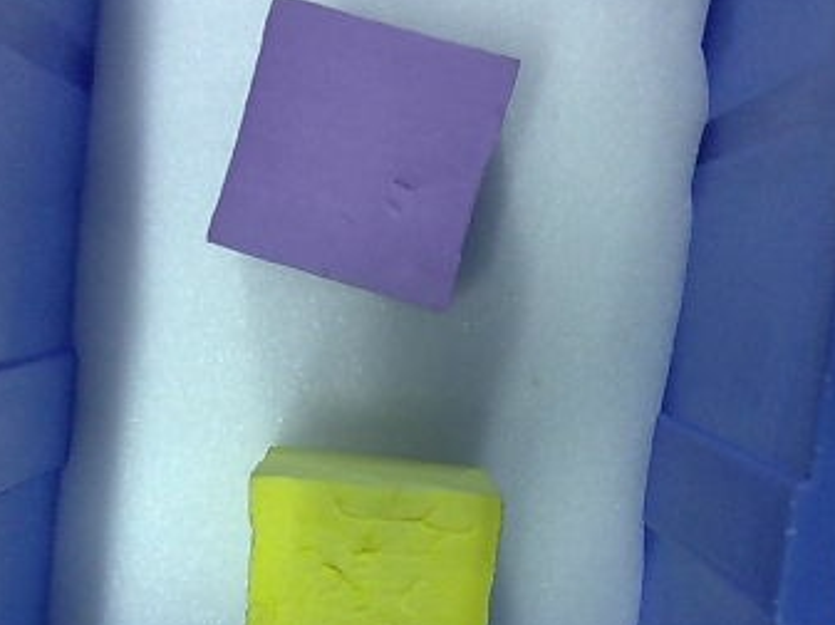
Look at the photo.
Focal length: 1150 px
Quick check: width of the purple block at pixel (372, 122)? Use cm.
Approximately 5.6 centimetres.
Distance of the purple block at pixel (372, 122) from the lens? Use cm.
Approximately 26.2 centimetres.
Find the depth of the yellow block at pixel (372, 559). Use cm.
Approximately 27.5 centimetres.
